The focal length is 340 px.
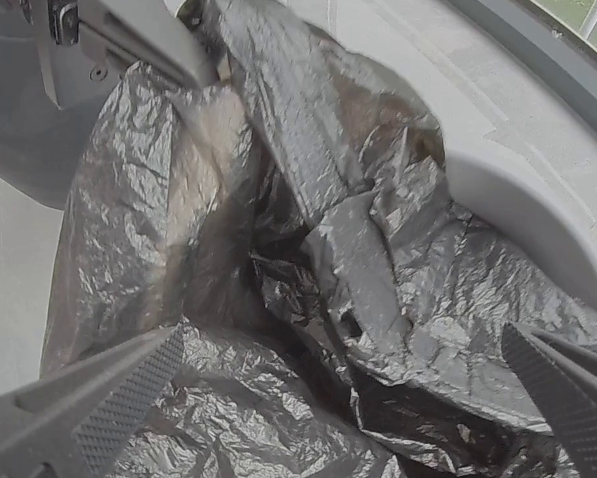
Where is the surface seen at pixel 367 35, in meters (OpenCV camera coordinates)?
(0.114, -0.339, 0.491)

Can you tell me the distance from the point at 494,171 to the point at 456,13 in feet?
1.704

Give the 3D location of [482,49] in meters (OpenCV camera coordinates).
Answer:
(0.303, -0.302, 0.446)

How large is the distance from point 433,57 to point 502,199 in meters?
0.407

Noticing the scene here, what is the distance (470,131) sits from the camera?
16.12 inches

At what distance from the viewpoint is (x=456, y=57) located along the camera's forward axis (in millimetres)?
448

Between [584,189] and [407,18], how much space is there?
407 millimetres

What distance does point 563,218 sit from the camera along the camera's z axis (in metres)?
0.139

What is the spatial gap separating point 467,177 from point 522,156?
12.19 inches

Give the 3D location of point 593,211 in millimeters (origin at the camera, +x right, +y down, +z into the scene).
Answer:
(381, -17, 345)

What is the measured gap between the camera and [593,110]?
35.8 cm

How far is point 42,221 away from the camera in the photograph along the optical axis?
472 mm

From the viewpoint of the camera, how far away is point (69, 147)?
0.315m

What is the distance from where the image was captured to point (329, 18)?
51.8cm

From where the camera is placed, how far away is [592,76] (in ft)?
1.156

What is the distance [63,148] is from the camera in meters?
0.311
